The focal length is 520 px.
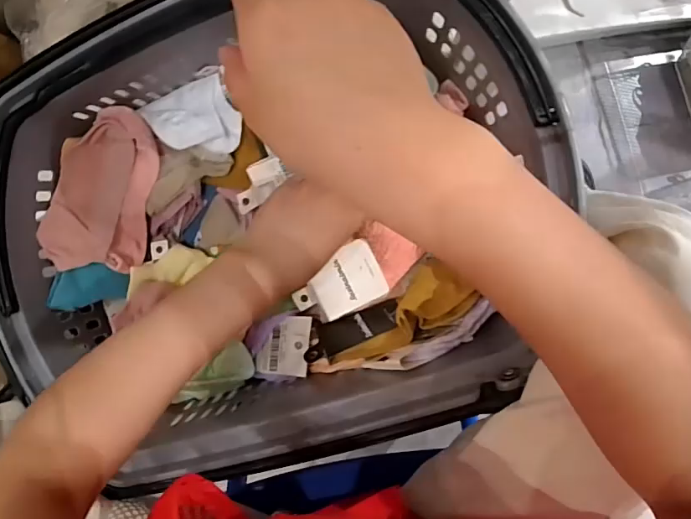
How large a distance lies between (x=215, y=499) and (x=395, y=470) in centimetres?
27.9

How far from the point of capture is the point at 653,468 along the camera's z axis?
0.560ft

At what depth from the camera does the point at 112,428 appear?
26.8 centimetres

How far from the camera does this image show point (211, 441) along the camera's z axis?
380 mm

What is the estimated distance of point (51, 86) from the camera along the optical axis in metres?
0.356

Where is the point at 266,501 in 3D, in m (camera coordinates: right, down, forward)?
(-0.085, 0.248, 0.489)

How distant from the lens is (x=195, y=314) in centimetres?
31.8

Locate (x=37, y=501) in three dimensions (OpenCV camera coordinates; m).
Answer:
(-0.168, 0.123, 0.217)

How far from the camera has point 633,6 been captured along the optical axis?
0.540m

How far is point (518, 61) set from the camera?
0.327 meters

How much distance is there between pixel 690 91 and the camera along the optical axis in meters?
0.617

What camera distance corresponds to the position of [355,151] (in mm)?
176

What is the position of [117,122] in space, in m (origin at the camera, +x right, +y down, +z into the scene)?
(-0.205, -0.125, 0.420)
